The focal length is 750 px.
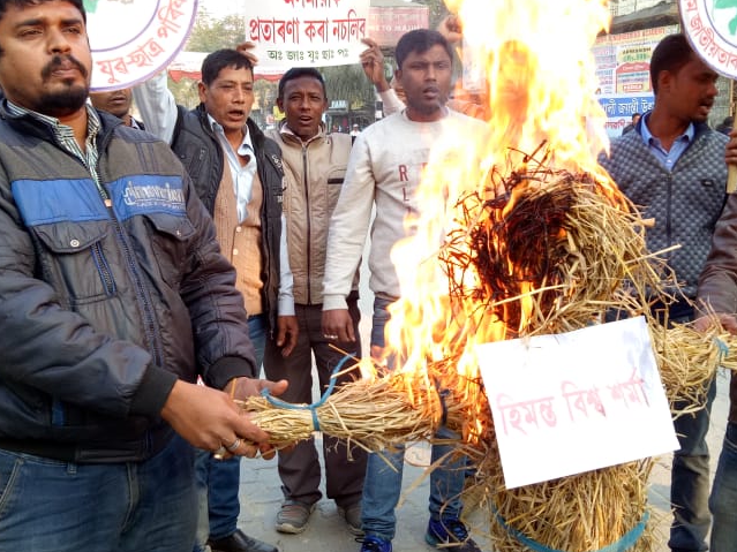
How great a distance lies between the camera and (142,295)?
81.6 inches

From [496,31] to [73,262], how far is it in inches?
57.7

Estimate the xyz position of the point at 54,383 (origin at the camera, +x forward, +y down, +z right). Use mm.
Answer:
(1800, 248, -727)

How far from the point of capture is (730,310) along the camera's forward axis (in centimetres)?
247

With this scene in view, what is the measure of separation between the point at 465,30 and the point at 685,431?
7.37 feet

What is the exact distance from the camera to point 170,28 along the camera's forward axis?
3.17 meters

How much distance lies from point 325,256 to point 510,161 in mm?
2352

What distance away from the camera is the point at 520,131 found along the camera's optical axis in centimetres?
219

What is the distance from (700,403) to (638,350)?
0.29 metres

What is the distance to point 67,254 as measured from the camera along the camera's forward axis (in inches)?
76.6

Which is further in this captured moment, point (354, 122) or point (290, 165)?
point (354, 122)

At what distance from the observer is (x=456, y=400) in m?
1.87

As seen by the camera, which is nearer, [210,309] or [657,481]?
[210,309]

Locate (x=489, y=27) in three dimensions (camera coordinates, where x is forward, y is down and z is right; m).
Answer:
(2.43, -0.82, 0.40)

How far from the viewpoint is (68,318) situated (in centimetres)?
182

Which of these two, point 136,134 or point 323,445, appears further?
point 323,445

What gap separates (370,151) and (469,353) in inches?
87.8

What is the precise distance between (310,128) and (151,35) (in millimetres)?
1305

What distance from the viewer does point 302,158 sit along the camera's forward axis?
168 inches

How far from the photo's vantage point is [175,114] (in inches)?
154

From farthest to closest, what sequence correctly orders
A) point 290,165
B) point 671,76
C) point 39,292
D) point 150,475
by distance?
point 290,165 > point 671,76 > point 150,475 > point 39,292

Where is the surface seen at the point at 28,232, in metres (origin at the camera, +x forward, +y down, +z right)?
(1.93, -0.11, -0.85)

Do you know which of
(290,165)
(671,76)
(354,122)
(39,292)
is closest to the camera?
(39,292)
